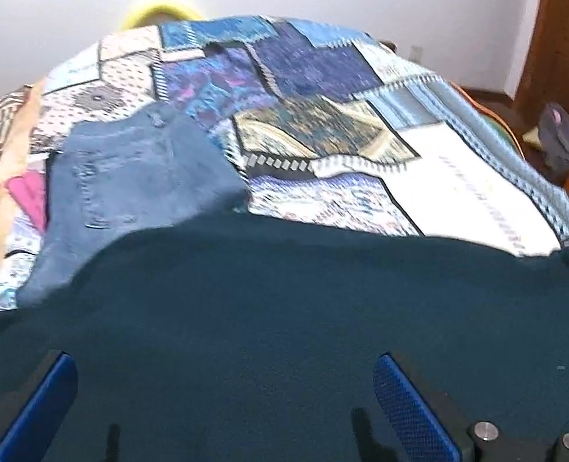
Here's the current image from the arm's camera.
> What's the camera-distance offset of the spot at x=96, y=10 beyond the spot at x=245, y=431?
approx. 98.3 centimetres
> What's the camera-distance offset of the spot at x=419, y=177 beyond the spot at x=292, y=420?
approx. 27.5 centimetres
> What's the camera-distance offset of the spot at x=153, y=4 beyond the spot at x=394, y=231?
approx. 86.0 centimetres
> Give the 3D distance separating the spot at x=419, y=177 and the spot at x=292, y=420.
approx. 35.5 centimetres
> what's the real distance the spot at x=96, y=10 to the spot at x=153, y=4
approx. 24.1 centimetres
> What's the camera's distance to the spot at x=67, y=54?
approx. 120.7 centimetres
